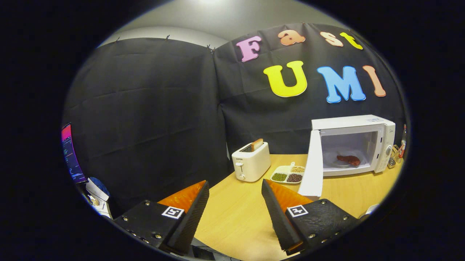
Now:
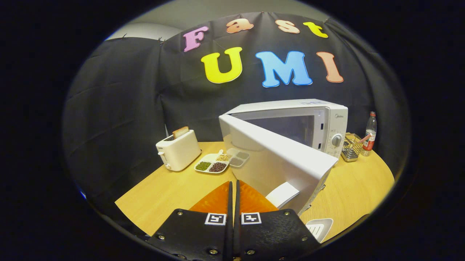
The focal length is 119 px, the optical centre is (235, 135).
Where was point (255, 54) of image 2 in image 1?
[317, 69]
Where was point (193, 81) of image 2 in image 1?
[257, 93]
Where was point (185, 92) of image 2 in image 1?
[250, 103]
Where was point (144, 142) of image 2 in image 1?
[205, 151]
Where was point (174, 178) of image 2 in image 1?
[249, 188]
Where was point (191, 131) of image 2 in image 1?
[266, 143]
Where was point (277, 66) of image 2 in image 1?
[337, 81]
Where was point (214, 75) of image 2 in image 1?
[279, 88]
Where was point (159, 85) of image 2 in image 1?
[219, 94]
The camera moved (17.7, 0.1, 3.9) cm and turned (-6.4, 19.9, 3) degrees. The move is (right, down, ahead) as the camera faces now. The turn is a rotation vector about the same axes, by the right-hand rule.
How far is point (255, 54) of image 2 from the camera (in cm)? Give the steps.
Same point in image 1: (317, 69)
Lens distortion: too large to triangulate
Estimated depth ≈ 60.3 cm
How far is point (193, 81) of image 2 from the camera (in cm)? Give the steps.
Same point in image 1: (257, 93)
Lens distortion: too large to triangulate
Estimated depth ≈ 76.1 cm
